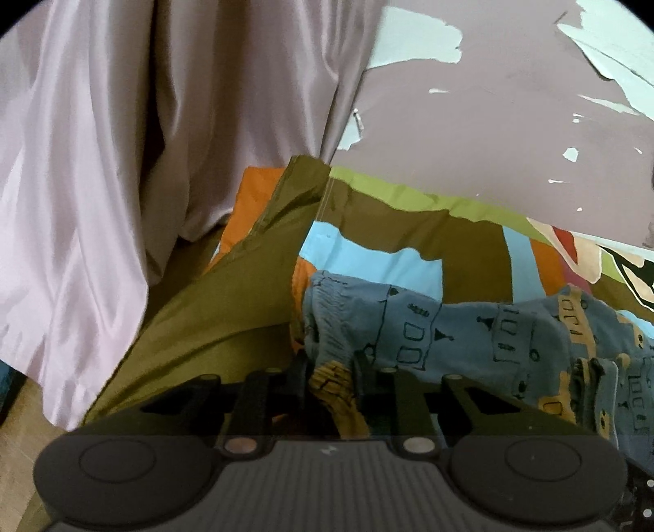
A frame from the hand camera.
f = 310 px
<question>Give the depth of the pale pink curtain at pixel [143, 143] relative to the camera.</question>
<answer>17.5cm</answer>
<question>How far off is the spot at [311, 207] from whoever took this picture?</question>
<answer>28.9cm</answer>
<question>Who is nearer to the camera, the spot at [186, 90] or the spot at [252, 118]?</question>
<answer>the spot at [186, 90]</answer>
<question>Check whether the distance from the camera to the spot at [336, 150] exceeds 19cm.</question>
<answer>yep</answer>
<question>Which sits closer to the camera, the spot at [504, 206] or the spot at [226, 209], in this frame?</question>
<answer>the spot at [226, 209]</answer>
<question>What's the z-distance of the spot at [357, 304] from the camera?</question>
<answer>17.6cm</answer>
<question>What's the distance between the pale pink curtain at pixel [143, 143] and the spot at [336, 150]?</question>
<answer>24.7cm</answer>
